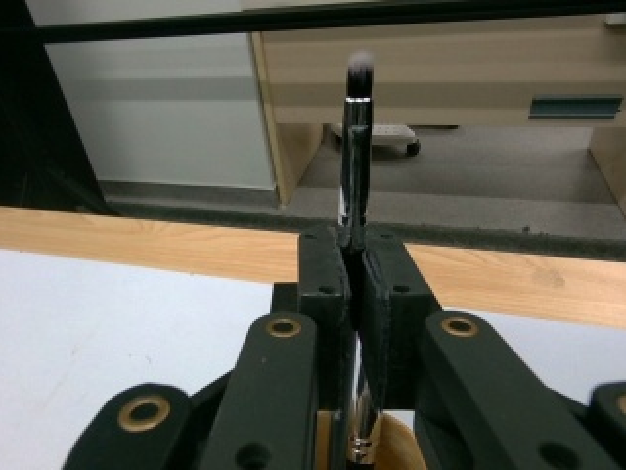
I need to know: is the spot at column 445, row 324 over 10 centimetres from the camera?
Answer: no
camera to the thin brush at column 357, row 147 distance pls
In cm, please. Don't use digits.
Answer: nine centimetres
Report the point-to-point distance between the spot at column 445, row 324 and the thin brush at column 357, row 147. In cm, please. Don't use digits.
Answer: four centimetres
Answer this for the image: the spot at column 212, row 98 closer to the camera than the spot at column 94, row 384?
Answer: no
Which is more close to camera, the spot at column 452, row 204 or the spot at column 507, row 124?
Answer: the spot at column 507, row 124
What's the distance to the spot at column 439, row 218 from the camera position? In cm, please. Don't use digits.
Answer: one hundred forty-eight centimetres
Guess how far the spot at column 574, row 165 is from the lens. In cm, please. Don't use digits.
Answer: one hundred sixty-six centimetres
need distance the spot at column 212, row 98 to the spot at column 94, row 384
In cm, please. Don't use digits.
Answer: one hundred twenty-eight centimetres
